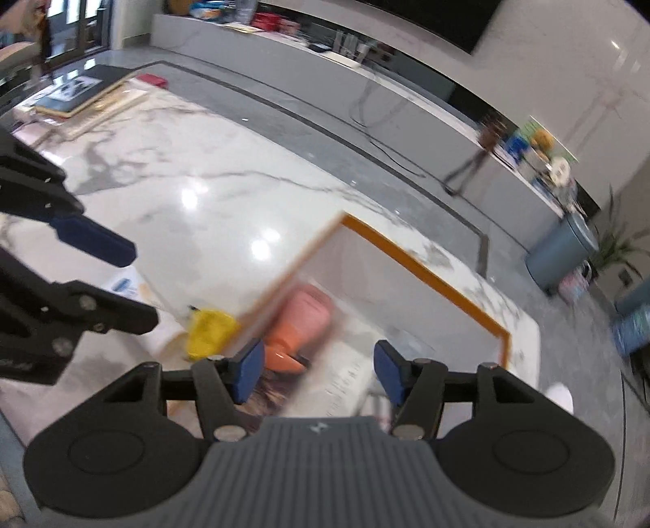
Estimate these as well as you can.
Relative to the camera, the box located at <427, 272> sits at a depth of 11.0 inches.
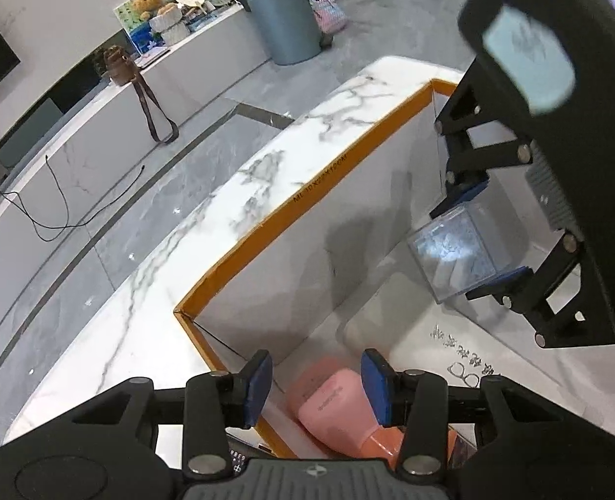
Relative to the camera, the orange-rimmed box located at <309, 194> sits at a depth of 7.7 inches.
